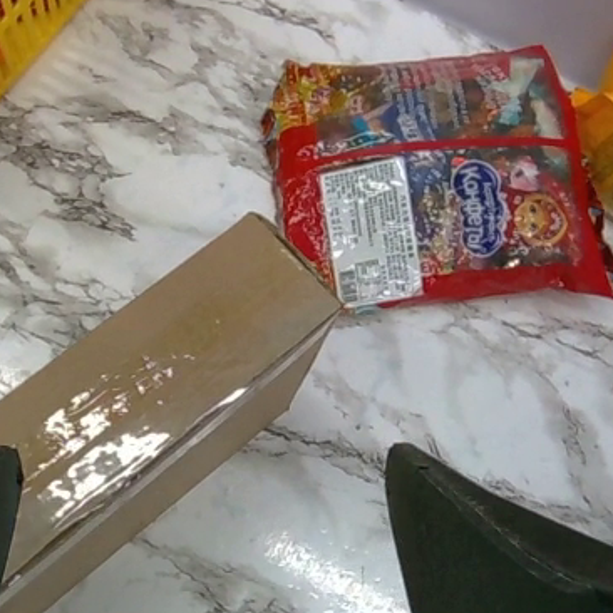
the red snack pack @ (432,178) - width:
8.8 inches.
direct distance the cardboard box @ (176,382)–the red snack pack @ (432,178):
11.5 inches.
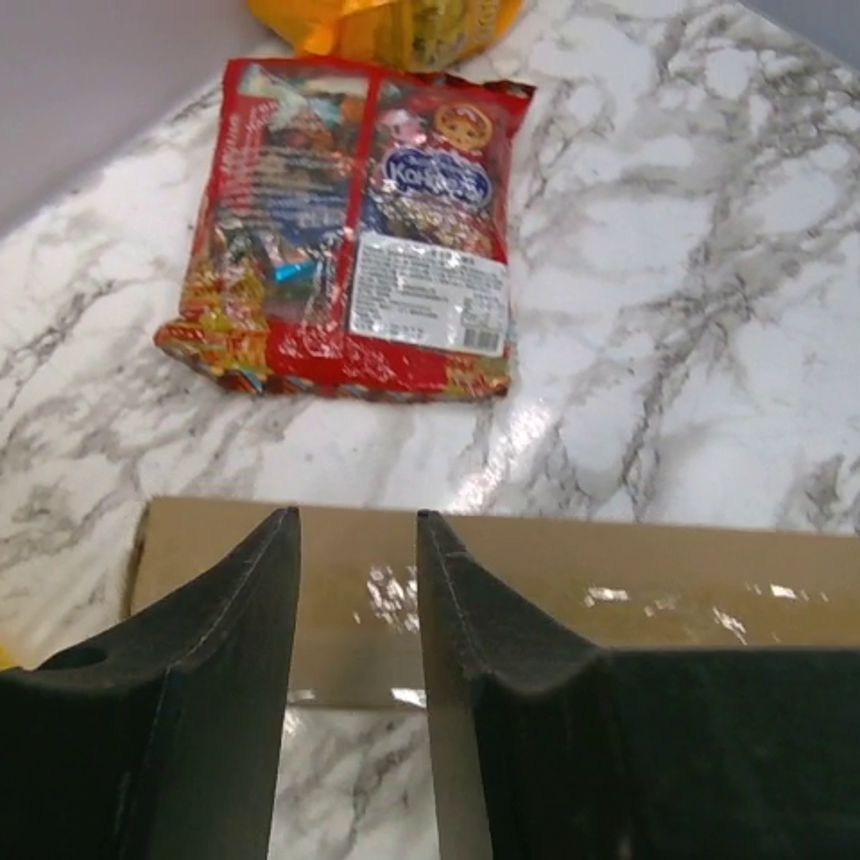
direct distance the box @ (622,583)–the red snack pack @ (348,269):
10.4 inches.
